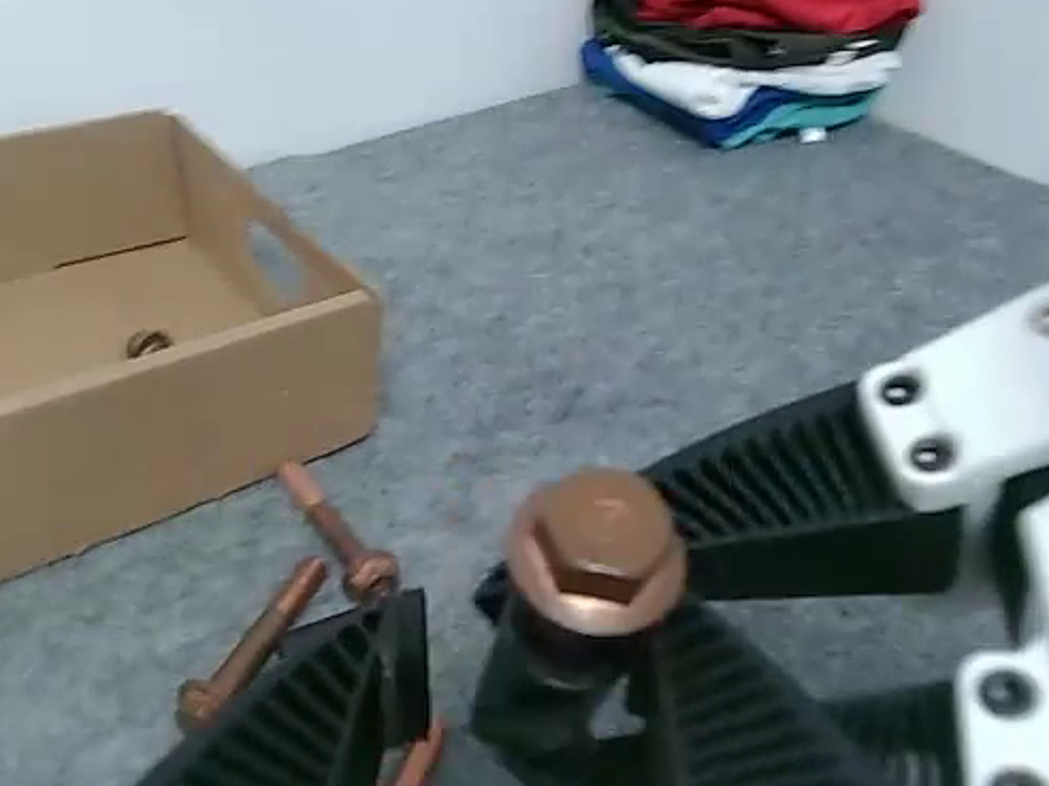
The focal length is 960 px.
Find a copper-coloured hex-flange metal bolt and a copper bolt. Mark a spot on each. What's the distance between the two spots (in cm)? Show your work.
Copper-coloured hex-flange metal bolt: pixel (593, 546), depth ~ 11.1 cm
Copper bolt: pixel (252, 652), depth ~ 28.3 cm
Offset across the image ~ 9.4 cm
Depth offset = 28.3 - 11.1 = 17.2 cm
Distance = sqrt(offset across the image**2 + depth offset**2) = sqrt(9.4**2 + 17.2**2) = 19.6 cm
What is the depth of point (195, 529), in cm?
33.3
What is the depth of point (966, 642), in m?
0.324
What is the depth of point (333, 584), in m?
0.319
